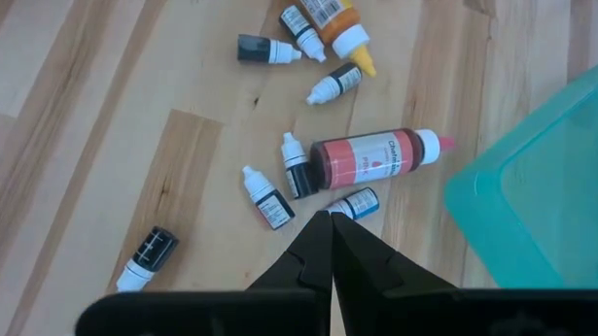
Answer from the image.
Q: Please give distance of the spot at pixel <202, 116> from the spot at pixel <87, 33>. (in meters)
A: 0.099
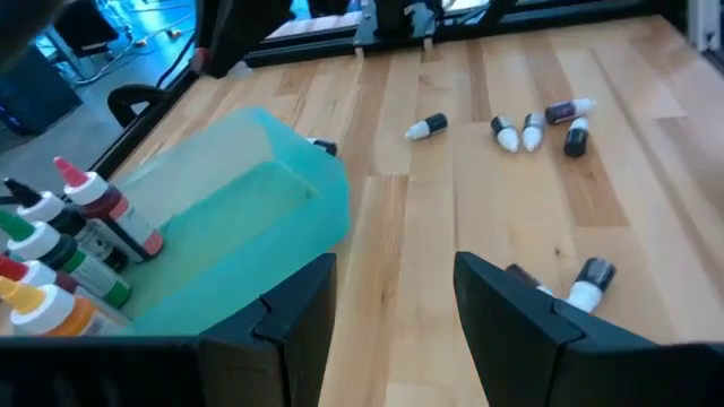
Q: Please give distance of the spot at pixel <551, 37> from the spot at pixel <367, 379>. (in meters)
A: 0.512
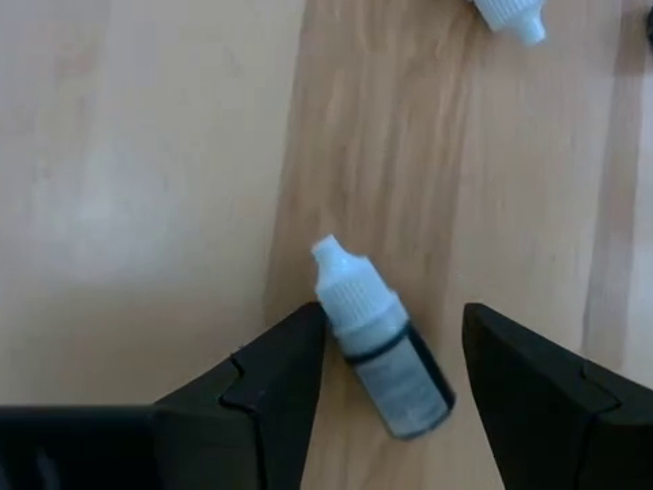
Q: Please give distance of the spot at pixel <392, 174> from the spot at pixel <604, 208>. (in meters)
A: 0.054
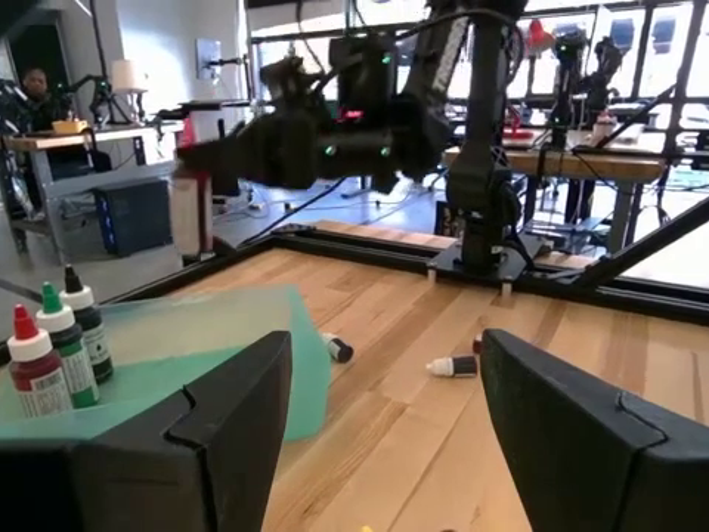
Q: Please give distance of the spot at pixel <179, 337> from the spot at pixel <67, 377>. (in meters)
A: 0.125
